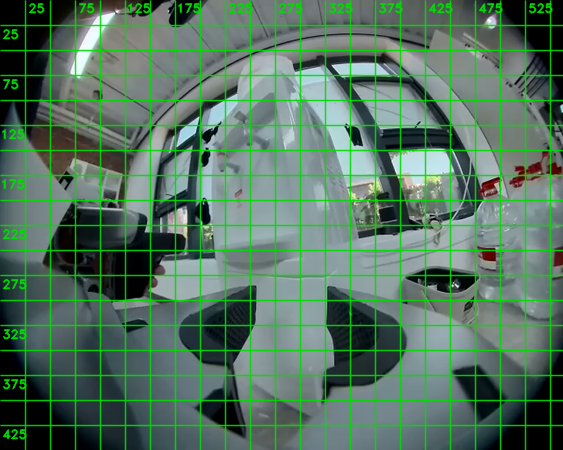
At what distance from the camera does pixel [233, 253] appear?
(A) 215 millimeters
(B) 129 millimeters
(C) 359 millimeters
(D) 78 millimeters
A
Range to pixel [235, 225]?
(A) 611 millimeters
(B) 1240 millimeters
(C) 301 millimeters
C
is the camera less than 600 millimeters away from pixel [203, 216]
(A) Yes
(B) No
B
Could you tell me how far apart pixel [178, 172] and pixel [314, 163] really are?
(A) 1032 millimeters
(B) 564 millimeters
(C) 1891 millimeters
C
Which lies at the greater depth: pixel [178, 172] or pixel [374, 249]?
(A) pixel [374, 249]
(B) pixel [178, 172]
B
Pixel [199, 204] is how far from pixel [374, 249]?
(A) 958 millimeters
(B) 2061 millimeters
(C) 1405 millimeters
C
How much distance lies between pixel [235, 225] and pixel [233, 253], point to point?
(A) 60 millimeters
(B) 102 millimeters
B
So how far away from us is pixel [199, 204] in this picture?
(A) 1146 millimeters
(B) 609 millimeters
A
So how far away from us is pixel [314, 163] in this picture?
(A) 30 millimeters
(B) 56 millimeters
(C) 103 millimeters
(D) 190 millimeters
D
